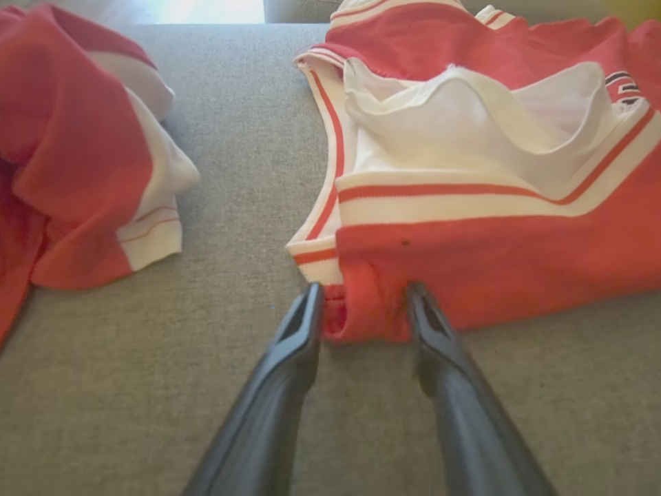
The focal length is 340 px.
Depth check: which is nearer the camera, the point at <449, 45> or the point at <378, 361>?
The point at <378, 361>.
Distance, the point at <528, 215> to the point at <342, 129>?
9.7 centimetres.
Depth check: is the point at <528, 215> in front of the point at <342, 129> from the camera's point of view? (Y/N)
Y.
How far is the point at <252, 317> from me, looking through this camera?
11.0 centimetres.
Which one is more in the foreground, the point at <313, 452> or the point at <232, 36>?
The point at <313, 452>.
